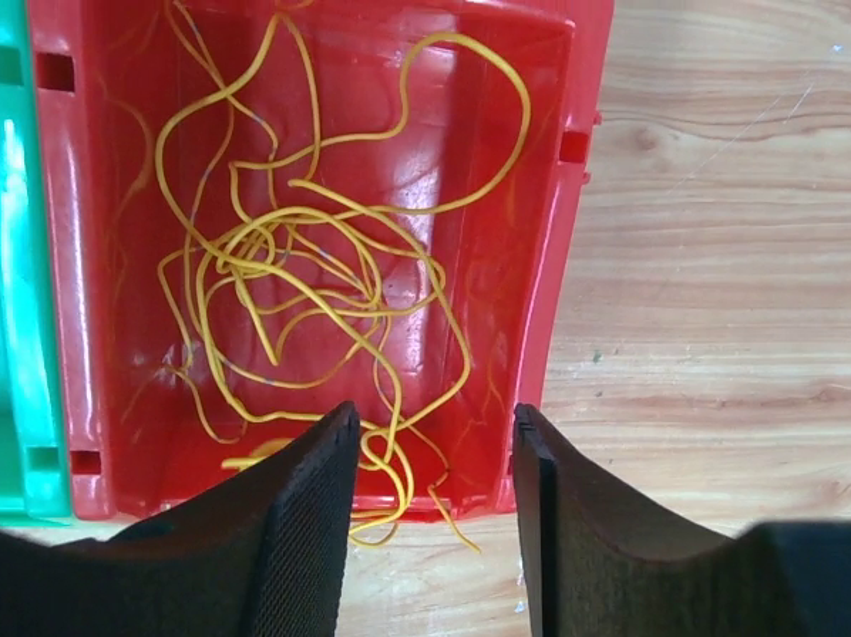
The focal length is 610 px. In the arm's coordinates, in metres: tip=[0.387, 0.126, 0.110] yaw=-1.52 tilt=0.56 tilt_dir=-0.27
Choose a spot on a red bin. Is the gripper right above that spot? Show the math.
Red bin: at (118, 74)
Going straight down, the gripper lands at: (401, 315)
Error right in the picture ≈ -0.068 m
Error up in the picture ≈ 0.078 m
Picture right, in the arm's axes = (cos(yaw), sin(yaw)) = (cos(-1.52), sin(-1.52)) = (0.051, -0.999)
Picture up, in the arm's axes = (-sin(yaw), cos(yaw)) = (0.999, 0.051)
Move = error right · picture right + error up · picture up = -0.068 · (0.051, -0.999) + 0.078 · (0.999, 0.051) = (0.074, 0.072) m
New position = tip + move = (0.387, 0.126) + (0.074, 0.072) = (0.461, 0.198) m
Length of the move = √(0.074² + 0.072²) = 0.103 m
Lined up (within 0.02 m)? 0.103 ≥ 0.02, so no
